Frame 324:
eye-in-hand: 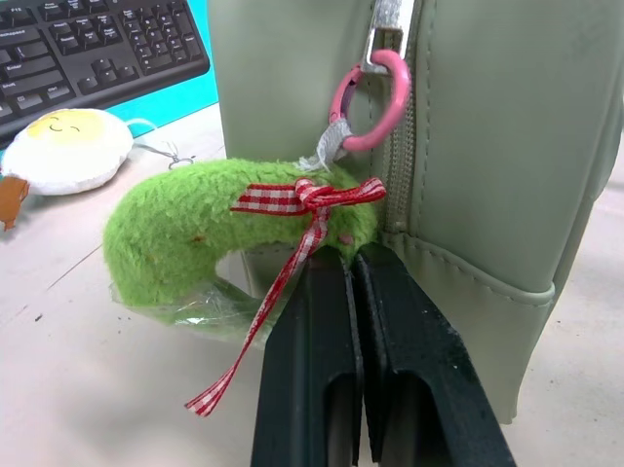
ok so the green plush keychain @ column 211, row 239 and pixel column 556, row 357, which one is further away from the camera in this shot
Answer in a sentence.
As for the green plush keychain @ column 211, row 239 and pixel column 556, row 357, the farther away is pixel column 556, row 357.

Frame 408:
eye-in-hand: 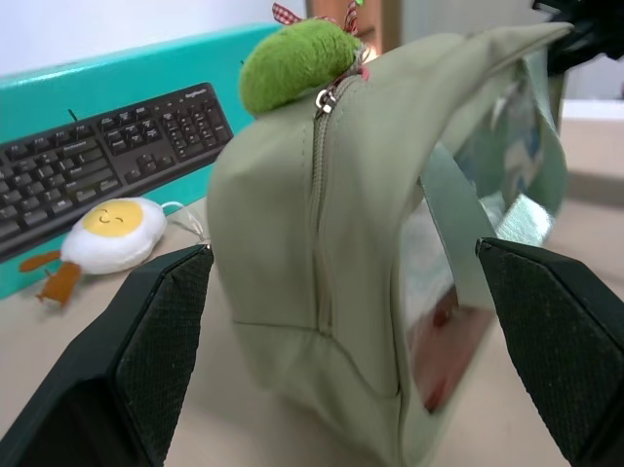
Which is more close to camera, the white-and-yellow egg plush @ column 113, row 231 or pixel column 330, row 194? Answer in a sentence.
Looking at the white-and-yellow egg plush @ column 113, row 231 and pixel column 330, row 194, what sits nearer the lens is pixel column 330, row 194.

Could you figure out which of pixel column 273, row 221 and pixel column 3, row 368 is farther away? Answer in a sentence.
Given pixel column 273, row 221 and pixel column 3, row 368, the farther one from the lens is pixel column 3, row 368.

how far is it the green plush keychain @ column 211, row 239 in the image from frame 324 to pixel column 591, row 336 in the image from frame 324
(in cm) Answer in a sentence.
The green plush keychain @ column 211, row 239 in the image from frame 324 and pixel column 591, row 336 in the image from frame 324 are 17.2 cm apart.

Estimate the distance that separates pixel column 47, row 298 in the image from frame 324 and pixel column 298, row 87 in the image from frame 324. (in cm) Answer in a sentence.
Between pixel column 47, row 298 in the image from frame 324 and pixel column 298, row 87 in the image from frame 324, the distance is 19.2 cm.

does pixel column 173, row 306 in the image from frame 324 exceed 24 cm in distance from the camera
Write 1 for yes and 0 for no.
0

